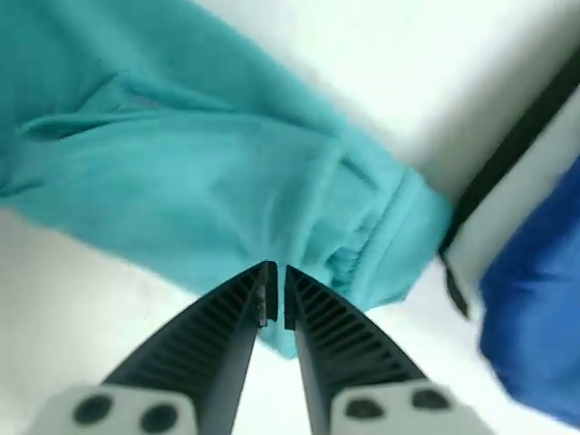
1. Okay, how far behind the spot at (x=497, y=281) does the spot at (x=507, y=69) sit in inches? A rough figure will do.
roughly 1 in
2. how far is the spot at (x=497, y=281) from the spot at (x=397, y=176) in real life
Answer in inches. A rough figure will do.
roughly 2 in
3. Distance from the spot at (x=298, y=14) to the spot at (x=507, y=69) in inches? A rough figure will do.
roughly 3 in
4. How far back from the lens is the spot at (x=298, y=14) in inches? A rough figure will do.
roughly 6 in
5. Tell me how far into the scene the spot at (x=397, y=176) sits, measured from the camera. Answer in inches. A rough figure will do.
roughly 6 in
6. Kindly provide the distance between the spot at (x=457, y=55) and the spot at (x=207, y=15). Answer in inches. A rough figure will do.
roughly 4 in
